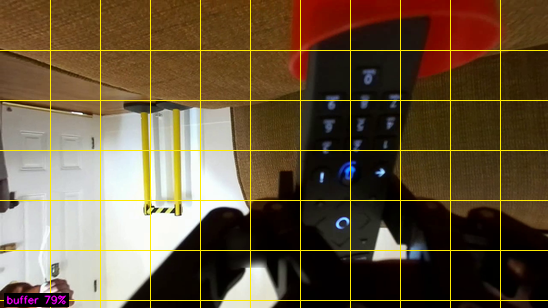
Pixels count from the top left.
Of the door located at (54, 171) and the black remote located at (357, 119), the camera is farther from the door.
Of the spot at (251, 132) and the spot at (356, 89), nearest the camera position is the spot at (356, 89).
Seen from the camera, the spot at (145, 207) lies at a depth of 293.4 cm.
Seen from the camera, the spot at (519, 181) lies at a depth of 44.8 cm.
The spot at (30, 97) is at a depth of 231.5 cm.
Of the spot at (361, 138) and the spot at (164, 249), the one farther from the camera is the spot at (164, 249).
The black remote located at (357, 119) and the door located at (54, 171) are 332.4 cm apart.
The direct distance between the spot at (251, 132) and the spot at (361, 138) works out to 45.3 cm.
